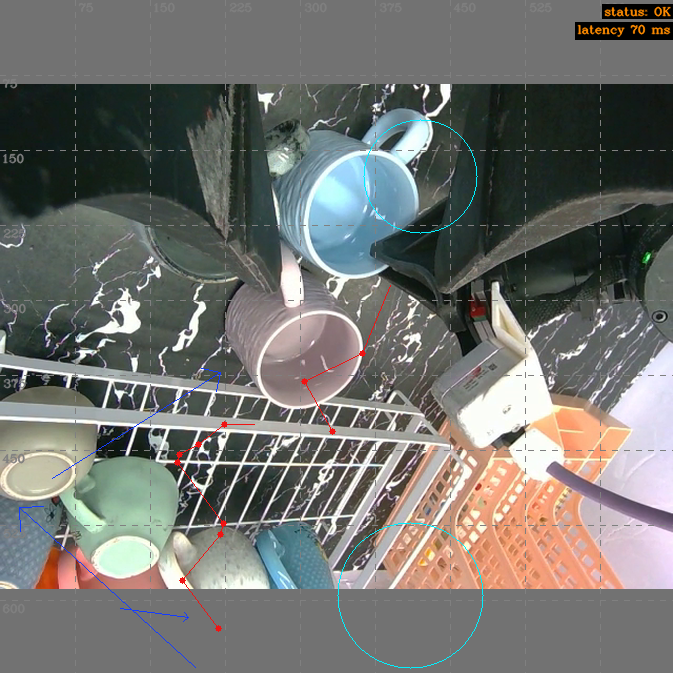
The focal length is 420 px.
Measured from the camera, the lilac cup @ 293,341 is 16 inches away.
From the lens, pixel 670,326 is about 7 inches away.
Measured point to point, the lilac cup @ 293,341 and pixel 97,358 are 7 inches apart.
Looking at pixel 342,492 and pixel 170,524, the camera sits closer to pixel 170,524.
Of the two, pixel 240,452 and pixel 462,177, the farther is pixel 240,452.
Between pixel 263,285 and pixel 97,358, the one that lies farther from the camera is pixel 97,358.
